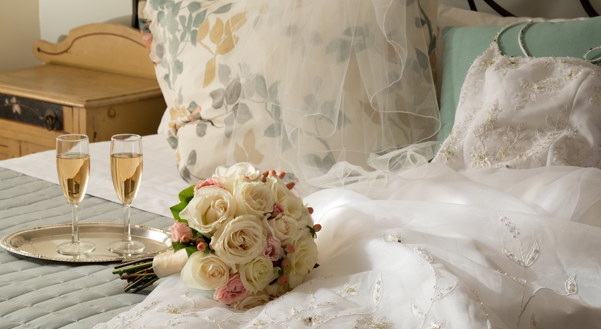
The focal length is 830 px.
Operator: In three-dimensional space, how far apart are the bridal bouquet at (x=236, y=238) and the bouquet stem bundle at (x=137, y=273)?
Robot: about 0.3 metres
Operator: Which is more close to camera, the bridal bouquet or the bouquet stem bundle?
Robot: the bridal bouquet
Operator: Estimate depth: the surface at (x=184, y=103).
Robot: about 2.0 metres
